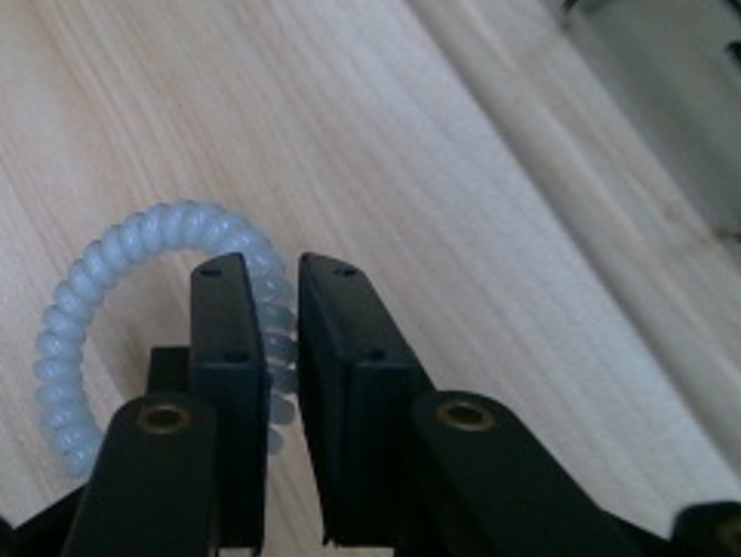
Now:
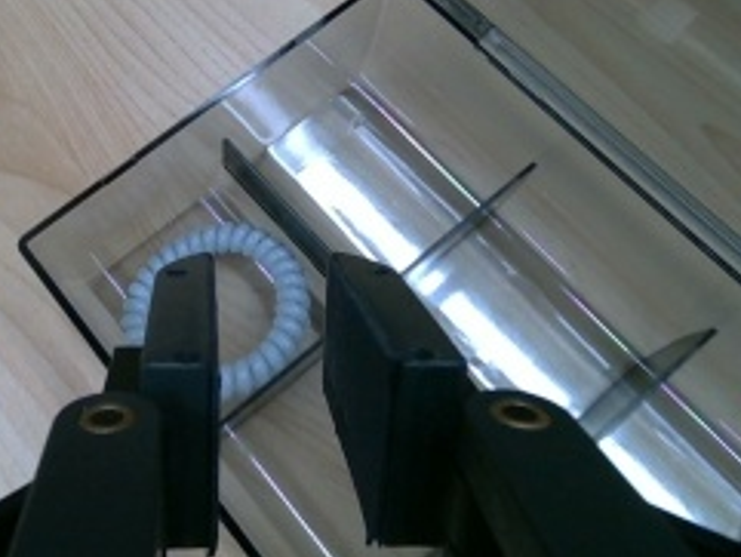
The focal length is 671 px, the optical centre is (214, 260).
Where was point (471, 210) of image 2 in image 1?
out of view
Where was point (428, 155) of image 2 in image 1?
out of view
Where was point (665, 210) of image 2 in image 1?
out of view
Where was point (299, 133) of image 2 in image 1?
out of view
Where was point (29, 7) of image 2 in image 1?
out of view
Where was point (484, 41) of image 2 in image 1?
out of view
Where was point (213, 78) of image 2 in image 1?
out of view
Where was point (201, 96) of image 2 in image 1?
out of view
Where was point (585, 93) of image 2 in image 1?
out of view
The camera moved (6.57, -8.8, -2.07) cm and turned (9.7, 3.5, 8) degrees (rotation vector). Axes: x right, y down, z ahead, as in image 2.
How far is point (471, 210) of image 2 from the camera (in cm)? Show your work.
Same point in image 1: out of view, so can't triangulate
Depth ~ 20.3 cm
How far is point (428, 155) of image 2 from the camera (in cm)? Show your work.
Same point in image 1: out of view, so can't triangulate
Depth ~ 20.9 cm
